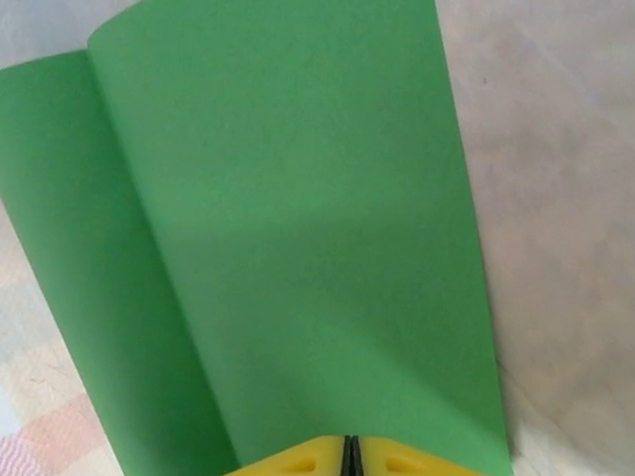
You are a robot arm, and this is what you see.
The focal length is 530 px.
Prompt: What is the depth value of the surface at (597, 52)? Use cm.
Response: 6.5cm

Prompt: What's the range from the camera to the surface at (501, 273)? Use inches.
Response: 3.3in

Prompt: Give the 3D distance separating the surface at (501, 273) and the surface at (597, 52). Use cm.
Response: 3.5cm

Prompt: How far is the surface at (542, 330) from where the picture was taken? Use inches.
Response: 3.2in

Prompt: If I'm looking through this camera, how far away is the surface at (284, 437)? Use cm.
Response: 13.8cm

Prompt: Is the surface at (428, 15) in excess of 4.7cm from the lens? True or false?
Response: true

